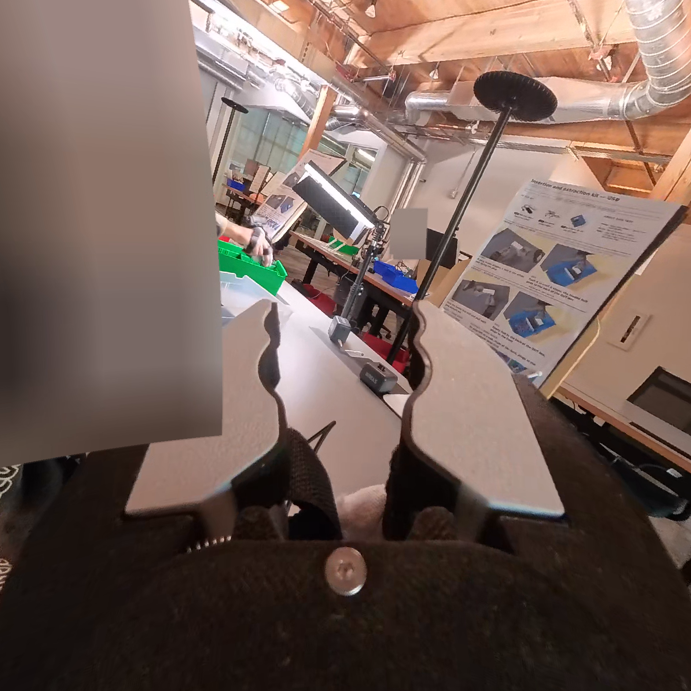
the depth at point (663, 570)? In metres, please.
Point (663, 570) sits about 0.056 metres away.

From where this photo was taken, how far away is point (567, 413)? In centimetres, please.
Approximately 177.6 centimetres.

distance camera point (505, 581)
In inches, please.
It's 2.0 inches away.

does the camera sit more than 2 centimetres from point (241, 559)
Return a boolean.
true

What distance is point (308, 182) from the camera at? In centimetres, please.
Looks like 108.3 centimetres.

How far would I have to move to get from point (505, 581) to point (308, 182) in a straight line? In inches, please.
The distance is about 46.3 inches.

